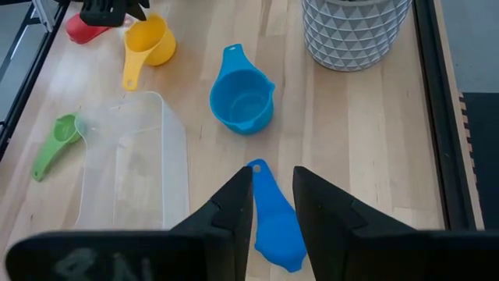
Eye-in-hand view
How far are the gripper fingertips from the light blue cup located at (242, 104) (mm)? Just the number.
274
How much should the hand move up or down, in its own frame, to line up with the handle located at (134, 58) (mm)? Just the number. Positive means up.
36
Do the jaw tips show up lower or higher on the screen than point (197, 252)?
higher
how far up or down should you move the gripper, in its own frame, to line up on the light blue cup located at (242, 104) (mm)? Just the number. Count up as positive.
-26
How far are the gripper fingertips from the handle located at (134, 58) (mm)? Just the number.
394
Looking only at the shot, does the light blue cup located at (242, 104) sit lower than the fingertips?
no
